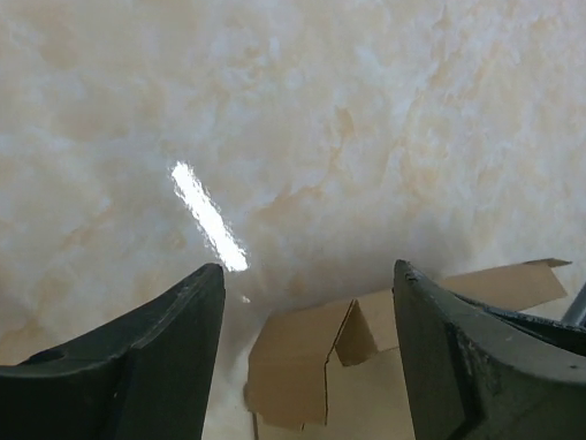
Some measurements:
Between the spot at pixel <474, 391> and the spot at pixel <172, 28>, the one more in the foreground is the spot at pixel <474, 391>.
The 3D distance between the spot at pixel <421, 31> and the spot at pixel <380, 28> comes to 1.7 in.
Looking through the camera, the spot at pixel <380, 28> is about 12.4 in away.
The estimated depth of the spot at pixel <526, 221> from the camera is 15.9 in.
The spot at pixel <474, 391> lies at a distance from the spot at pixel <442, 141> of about 11.8 in.
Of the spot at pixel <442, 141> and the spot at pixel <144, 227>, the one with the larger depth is the spot at pixel <442, 141>.
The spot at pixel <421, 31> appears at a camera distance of 13.3 in.
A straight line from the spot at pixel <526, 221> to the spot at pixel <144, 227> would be 13.3 in long.
